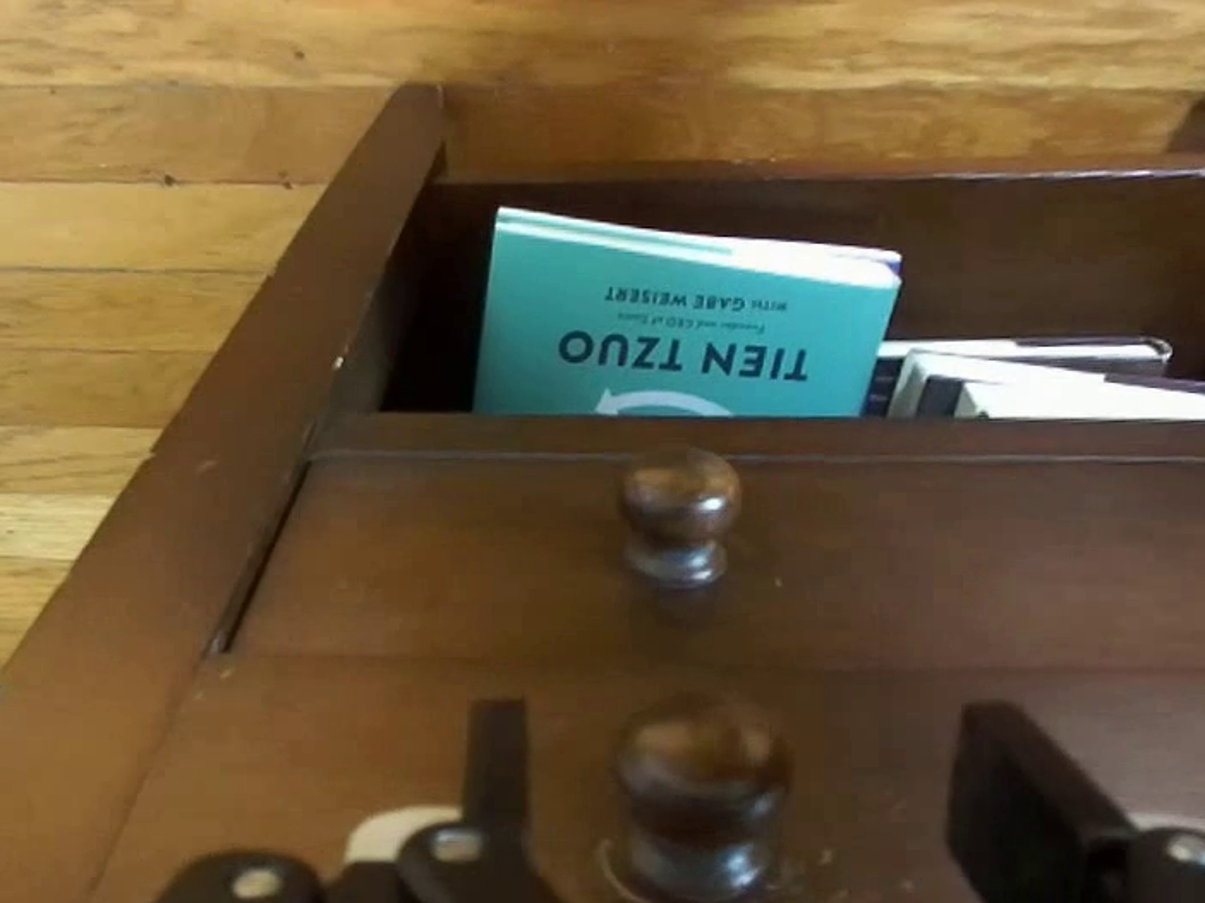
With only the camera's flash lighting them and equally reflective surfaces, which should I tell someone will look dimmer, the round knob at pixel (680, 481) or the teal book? the teal book
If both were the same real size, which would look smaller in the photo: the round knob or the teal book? the teal book
